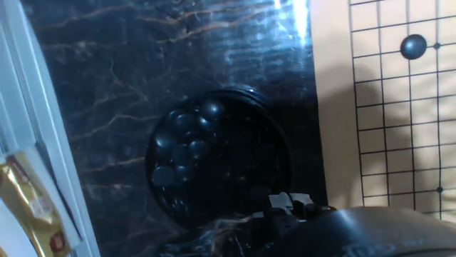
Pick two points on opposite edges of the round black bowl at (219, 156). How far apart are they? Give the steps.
Real span ≈ 12.3 cm
Edge pixels: (147, 173), (285, 139)
Span in pixels = √((285 - 147)² + (173 - 139)²) = 142 px
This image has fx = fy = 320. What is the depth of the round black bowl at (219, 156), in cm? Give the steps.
Depth = focal length · real span / span in pixels = 320 · 12.3 / 142 = 27.7 cm
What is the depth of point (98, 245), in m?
0.37
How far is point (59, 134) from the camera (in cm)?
34.1
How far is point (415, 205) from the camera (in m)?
0.32
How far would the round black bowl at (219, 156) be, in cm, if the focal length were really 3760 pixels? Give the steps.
Depth = focal length · real span / span in pixels = 3760 · 12.3 / 142 = 325.7 cm
